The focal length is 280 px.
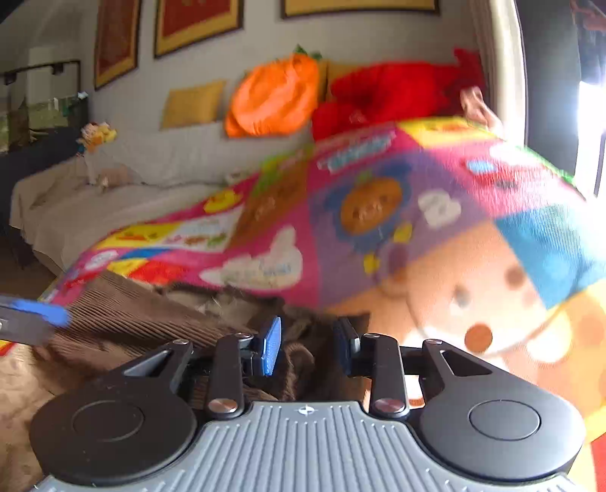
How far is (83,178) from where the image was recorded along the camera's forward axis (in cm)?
151.9

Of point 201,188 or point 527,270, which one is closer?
point 527,270

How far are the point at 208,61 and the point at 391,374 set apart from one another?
1.607 m

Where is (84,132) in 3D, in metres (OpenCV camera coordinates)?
(-1.700, -0.955, 1.507)

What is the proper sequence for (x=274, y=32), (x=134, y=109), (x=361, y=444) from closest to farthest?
(x=361, y=444)
(x=274, y=32)
(x=134, y=109)

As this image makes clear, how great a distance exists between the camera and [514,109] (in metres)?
0.460

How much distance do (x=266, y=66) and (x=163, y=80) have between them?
81.1 cm

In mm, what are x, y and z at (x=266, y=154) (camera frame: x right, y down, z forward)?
(-146, -376, 984)

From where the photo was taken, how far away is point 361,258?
289 millimetres

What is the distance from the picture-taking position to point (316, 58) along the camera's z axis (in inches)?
37.27

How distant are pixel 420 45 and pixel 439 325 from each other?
1119 millimetres

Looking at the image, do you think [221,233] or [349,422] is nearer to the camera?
[349,422]

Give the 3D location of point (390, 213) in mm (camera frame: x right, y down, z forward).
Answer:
(89, -46, 286)

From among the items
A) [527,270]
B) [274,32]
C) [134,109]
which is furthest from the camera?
[134,109]

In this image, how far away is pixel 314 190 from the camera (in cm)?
42.2

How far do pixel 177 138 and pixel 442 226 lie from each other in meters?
1.345

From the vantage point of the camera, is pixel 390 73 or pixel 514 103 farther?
pixel 390 73

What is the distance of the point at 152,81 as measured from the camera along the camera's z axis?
1.320 m

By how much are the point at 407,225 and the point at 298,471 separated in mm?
253

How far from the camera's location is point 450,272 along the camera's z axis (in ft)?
0.674

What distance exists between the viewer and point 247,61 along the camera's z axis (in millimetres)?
1096

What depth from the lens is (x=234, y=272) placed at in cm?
36.7

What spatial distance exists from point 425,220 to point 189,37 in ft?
5.418
